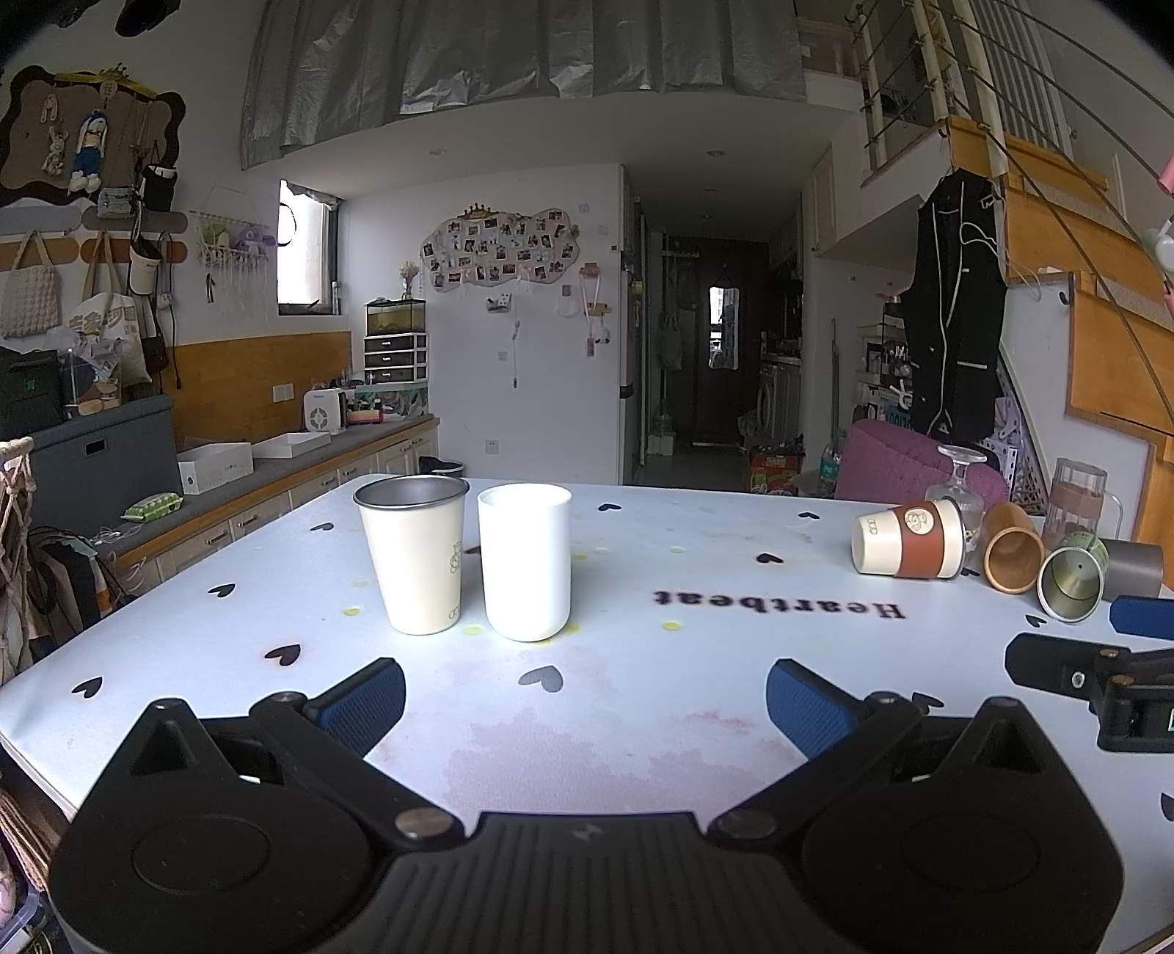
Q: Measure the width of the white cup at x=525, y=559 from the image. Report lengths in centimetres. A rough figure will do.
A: 6 cm.
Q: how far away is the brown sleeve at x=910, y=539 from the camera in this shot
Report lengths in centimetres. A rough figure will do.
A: 43 cm.
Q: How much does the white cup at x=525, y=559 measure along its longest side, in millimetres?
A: 110 mm.
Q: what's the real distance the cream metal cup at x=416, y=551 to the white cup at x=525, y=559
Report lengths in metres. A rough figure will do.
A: 0.07 m.
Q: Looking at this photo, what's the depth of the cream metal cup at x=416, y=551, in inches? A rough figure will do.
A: 14 in.
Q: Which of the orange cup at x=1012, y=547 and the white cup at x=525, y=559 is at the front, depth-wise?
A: The white cup.
